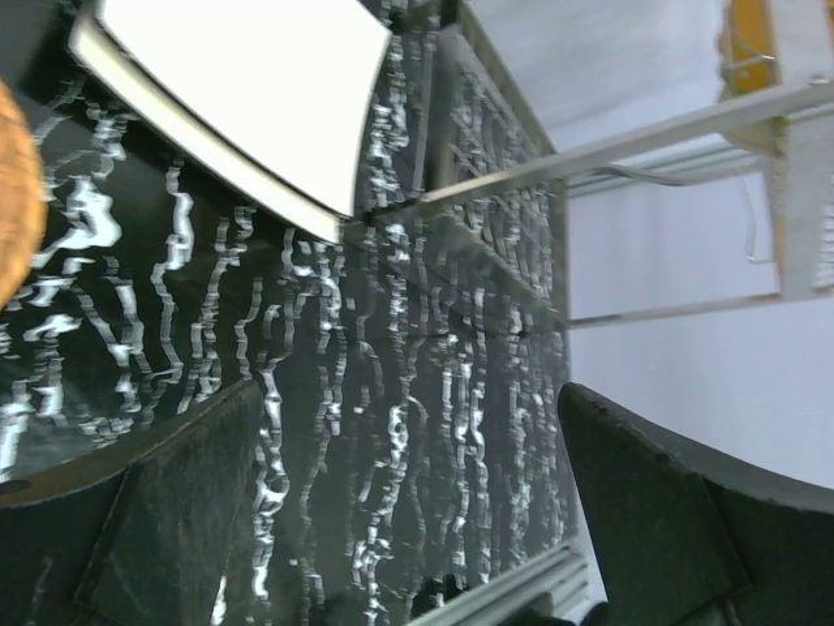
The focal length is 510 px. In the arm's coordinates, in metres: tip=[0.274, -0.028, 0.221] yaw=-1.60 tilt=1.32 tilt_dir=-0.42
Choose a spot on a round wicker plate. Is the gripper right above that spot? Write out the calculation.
Round wicker plate: pixel (21, 198)
Where the gripper would land: (76, 405)
Offset right in the image ≈ -0.048 m
Offset up in the image ≈ 0.092 m
Image right, in the arm's axes = (cos(yaw), sin(yaw)) = (cos(-1.60), sin(-1.60)) = (-0.029, -1.000)
Image up, in the arm's axes = (-sin(yaw), cos(yaw)) = (1.000, -0.029)
Move = offset right · image right + offset up · image up = -0.048 · (-0.029, -1.000) + 0.092 · (1.000, -0.029) = (0.093, 0.045) m
Goal = tip + move = (0.274, -0.028) + (0.093, 0.045) = (0.367, 0.017) m
Length of the move = √(0.093² + 0.045²) = 0.103 m
Lined up (within 0.02 m)? 0.103 ≥ 0.02, so no
